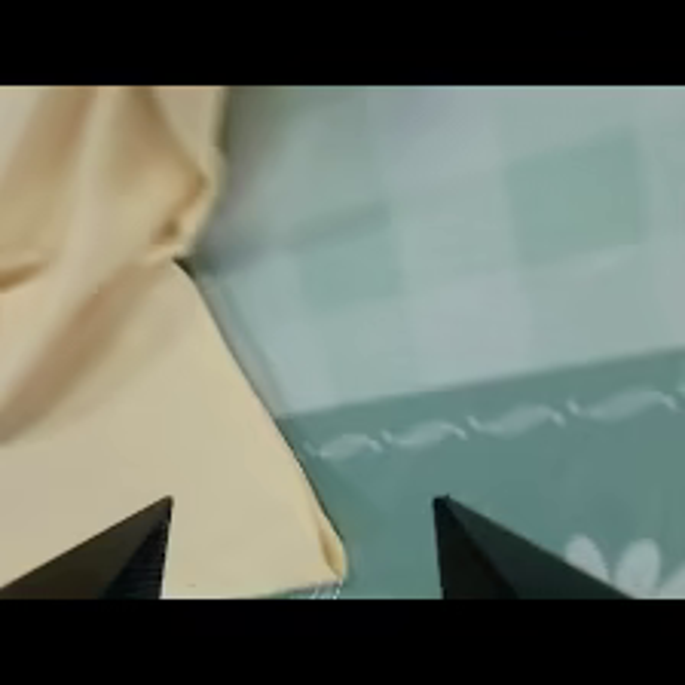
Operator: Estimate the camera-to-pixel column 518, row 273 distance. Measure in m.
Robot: 0.261 metres
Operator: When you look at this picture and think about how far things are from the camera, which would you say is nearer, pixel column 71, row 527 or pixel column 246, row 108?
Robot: pixel column 246, row 108
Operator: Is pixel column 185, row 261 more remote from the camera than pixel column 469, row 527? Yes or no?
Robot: yes
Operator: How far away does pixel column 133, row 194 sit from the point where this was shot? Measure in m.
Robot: 0.300 metres
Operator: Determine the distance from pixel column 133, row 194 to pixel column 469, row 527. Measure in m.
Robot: 0.207 metres
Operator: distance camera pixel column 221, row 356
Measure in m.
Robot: 0.321 metres
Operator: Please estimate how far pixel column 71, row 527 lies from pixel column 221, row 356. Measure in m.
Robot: 0.152 metres
